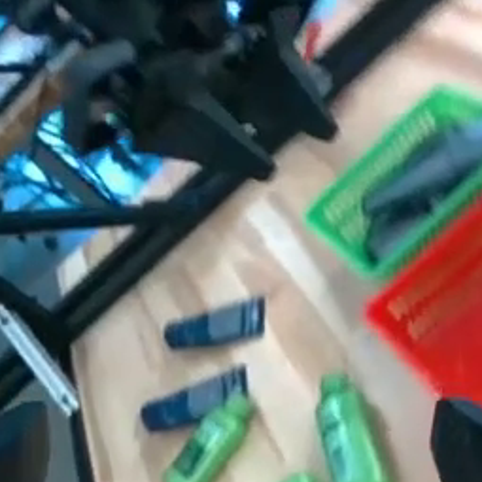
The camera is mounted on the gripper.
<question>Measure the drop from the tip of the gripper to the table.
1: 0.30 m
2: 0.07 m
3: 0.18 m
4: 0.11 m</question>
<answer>1</answer>
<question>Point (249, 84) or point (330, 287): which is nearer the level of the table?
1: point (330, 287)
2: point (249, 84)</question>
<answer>1</answer>
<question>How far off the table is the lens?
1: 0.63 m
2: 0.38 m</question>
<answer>2</answer>
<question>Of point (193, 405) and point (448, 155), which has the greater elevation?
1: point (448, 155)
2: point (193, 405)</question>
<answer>1</answer>
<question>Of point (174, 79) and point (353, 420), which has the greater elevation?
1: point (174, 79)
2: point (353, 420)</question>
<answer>1</answer>
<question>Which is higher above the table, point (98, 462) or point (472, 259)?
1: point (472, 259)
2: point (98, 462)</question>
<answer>1</answer>
